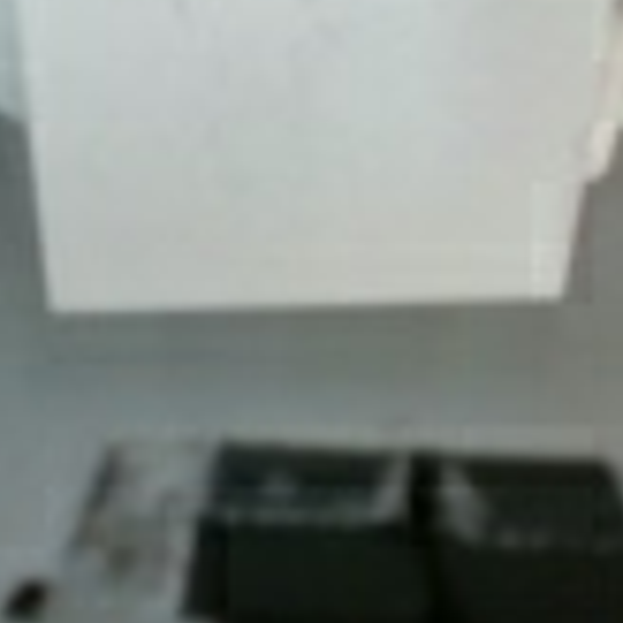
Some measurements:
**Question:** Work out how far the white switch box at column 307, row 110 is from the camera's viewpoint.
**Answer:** 9.0 centimetres

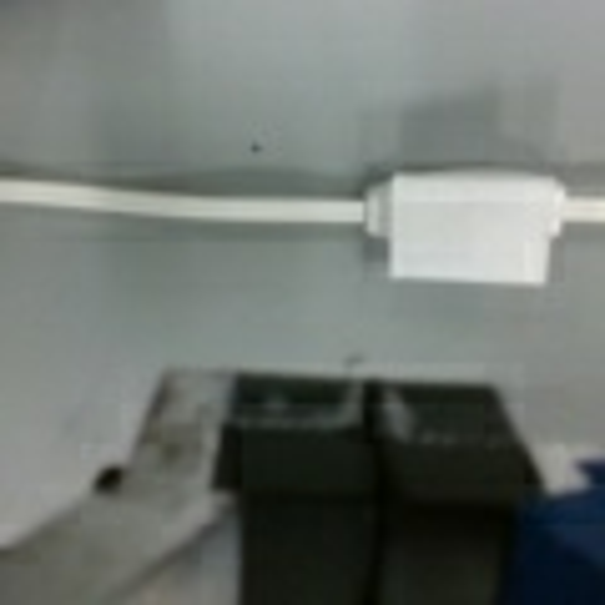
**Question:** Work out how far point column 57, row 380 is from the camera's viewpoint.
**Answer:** 26.0 centimetres

